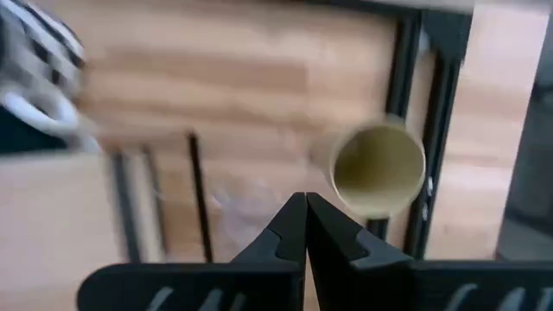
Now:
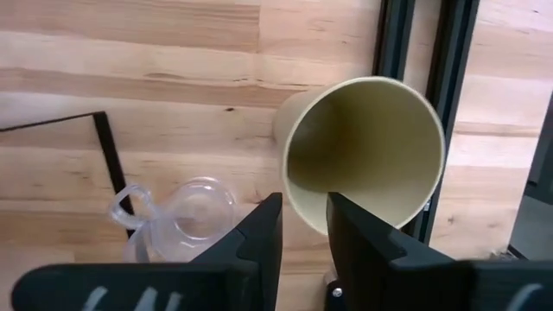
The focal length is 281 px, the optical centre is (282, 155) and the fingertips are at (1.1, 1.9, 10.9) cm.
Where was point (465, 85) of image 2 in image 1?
[451, 126]
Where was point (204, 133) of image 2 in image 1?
[264, 151]
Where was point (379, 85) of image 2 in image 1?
[385, 129]
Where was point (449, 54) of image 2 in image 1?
[439, 105]
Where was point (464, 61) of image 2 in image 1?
[450, 110]
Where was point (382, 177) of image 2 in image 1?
[385, 190]
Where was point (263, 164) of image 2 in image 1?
[306, 176]
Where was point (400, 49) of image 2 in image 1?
[404, 98]
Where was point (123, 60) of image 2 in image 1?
[213, 97]
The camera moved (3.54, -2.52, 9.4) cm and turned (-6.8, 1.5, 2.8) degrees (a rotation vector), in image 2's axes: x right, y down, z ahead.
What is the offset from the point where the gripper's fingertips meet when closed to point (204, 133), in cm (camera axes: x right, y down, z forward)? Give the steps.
Match in image 1: (264, 151)
Lens distortion: small
Corrected for the turn = (264, 151) rotated by (6.8, -1.5, -2.8) degrees = (255, 118)
Parallax in x = 255 − 204 = 51 px
Pixels from centre = 255 − 282 = -27 px
Depth = (focal length × move right − pixels from centre × move ahead) / parallax = (281 × 3.54 − (-27) × 9.4) / 51 = (994.74 − (-253.8)) / 51 = 1248.54 / 51 = 24.5 cm
Right of the camera = (x − centre x) × depth / focal length = (204 − 282) × 24.5 / 281 = -6.8 cm
Down from the camera = (y − centre y) × depth / focal length = (133 − 155) × 24.5 / 281 = -1.9 cm
Offset = (right, down, depth) − fingertips = (-6.8, -1.9, 24.5) − (1.1, 1.9, 10.9) = (-7.9, -3.8, 13.6) cm
Would closing now pinch that exact spot? no
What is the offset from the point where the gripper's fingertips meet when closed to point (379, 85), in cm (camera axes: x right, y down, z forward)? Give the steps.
Match in image 1: (385, 129)
Lens distortion: small
Corrected for the turn = (385, 129) rotated by (6.8, -1.5, -2.8) degrees = (376, 90)
Parallax in y = 90 − 85 = 5 px, too small to triangulate
Depth ≈ 13.1 cm
Right of the camera = (x − centre x) × depth / focal length = (379 − 282) × 13.1 / 281 = 4.5 cm
Down from the camera = (y − centre y) × depth / focal length = (85 − 155) × 13.1 / 281 = -3.3 cm
Offset = (right, down, depth) − fingertips = (4.5, -3.3, 13.1) − (1.1, 1.9, 10.9) = (3.4, -5.2, 2.2) cm
Would closing now pinch that exact spot? no
